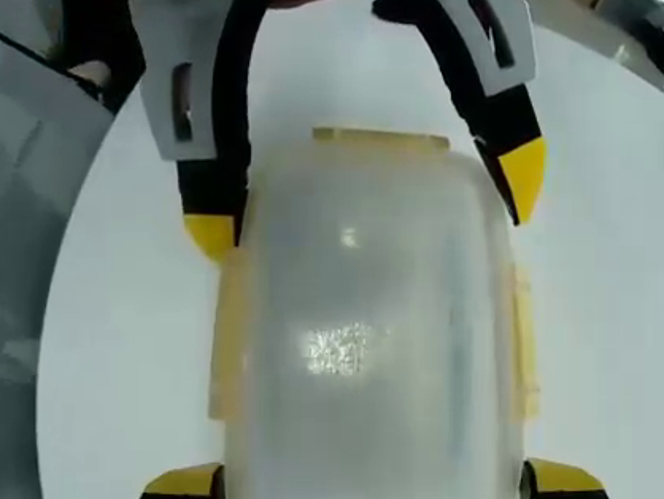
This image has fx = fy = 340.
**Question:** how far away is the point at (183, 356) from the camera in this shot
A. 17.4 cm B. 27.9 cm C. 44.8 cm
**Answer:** A

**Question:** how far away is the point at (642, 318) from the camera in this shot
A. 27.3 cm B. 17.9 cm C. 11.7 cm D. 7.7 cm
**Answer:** B

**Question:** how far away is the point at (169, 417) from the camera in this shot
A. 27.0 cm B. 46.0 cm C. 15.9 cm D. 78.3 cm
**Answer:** C

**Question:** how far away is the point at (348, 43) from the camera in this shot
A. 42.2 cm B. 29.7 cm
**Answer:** B

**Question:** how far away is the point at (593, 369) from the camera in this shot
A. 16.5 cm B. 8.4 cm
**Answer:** A

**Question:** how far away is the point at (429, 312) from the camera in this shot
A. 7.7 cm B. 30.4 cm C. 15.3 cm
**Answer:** C

